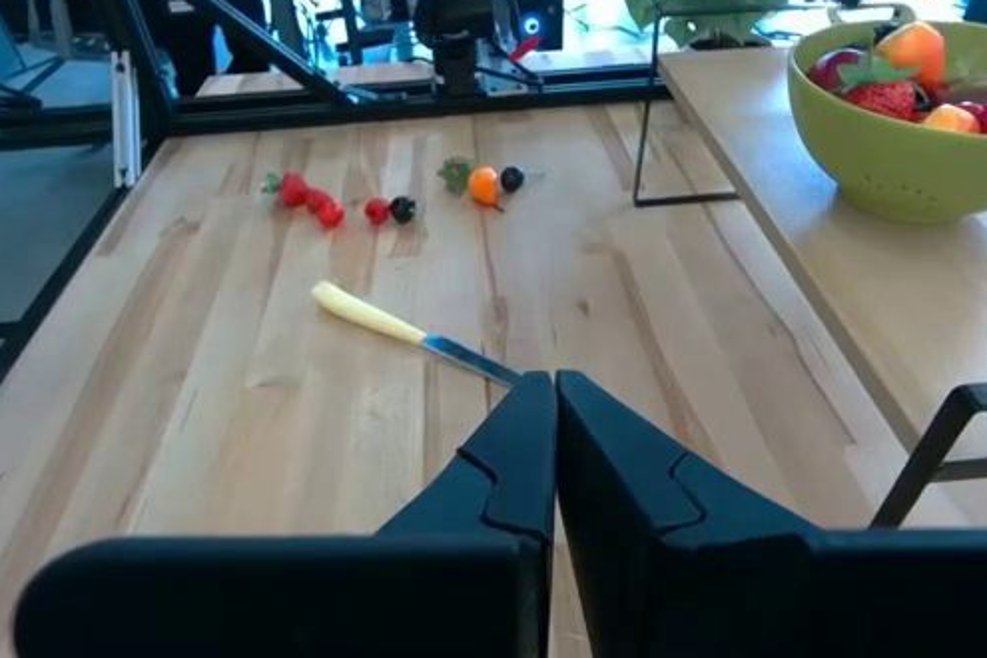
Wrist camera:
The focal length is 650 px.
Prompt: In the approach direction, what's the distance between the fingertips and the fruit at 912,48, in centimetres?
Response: About 24.9 cm

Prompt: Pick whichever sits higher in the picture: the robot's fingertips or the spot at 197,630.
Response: The robot's fingertips

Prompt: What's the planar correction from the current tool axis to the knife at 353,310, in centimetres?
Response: Left 12.8 cm; down 13.3 cm

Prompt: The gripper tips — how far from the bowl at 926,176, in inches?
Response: About 10.4 in

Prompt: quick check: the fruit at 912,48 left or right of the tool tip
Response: Right

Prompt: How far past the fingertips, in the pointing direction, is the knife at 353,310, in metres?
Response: About 0.378 m

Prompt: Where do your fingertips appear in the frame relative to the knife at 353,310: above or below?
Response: Below

